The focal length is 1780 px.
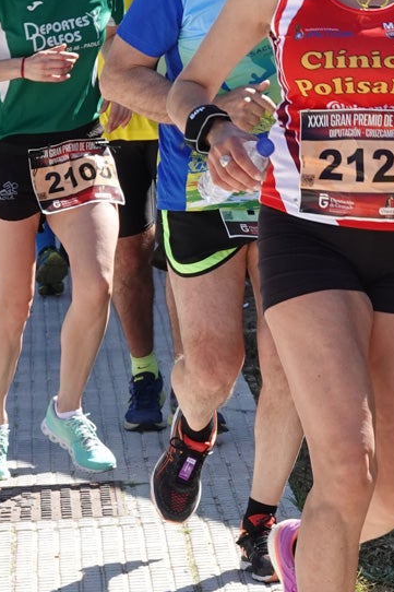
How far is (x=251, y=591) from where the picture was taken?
5.24 meters

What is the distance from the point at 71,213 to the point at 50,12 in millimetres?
692

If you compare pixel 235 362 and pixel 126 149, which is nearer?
pixel 235 362

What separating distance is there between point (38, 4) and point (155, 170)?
1152 millimetres

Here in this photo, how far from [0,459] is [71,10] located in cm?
161

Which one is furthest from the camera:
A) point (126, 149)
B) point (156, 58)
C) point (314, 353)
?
point (126, 149)

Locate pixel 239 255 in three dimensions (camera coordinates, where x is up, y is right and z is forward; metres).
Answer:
(0.12, 0.13, 5.37)

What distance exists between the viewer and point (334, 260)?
4104mm

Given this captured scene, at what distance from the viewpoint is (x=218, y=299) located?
209 inches

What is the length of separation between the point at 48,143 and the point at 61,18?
17.1 inches

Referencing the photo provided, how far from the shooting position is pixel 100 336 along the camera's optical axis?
6.25 m

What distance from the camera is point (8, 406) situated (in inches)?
292

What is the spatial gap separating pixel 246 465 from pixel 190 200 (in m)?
1.41

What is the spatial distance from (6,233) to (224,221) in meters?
1.12

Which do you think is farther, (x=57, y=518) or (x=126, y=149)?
(x=126, y=149)

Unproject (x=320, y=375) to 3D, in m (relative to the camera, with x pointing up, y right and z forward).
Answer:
(-0.18, 0.28, 4.00)

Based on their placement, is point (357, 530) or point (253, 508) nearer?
point (357, 530)

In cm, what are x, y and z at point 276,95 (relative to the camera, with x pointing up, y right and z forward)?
(59, 23, 521)

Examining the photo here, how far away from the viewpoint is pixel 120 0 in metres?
6.39

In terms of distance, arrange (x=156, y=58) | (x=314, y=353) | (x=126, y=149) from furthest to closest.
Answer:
(x=126, y=149) → (x=156, y=58) → (x=314, y=353)

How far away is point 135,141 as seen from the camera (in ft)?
23.0

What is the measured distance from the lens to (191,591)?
207 inches

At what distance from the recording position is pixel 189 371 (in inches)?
210
